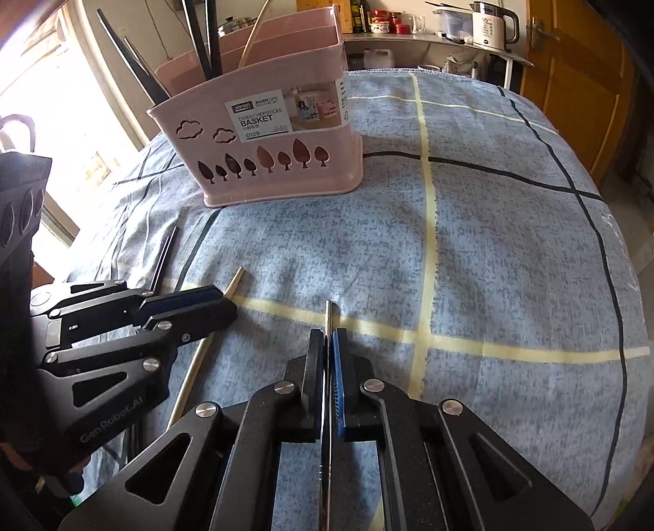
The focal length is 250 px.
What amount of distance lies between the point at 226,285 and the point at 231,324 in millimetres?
30

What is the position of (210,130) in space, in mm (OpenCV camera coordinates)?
(-81, -102, 144)

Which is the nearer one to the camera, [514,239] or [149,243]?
[514,239]

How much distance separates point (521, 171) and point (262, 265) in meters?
0.238

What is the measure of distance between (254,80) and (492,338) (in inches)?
7.70

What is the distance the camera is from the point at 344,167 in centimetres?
17.3

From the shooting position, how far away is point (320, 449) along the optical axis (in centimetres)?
9.9

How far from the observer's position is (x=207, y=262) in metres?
0.171

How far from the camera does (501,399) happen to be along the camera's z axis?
91mm

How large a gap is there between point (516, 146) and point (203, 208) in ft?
1.069

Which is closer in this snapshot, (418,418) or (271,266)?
(418,418)

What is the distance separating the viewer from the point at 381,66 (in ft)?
3.219

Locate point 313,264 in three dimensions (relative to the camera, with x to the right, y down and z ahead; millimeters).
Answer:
(-7, -6, 152)

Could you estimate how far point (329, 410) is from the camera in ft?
0.349

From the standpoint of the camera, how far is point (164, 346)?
0.092m

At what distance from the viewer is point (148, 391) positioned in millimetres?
68

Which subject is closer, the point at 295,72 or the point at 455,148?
the point at 295,72
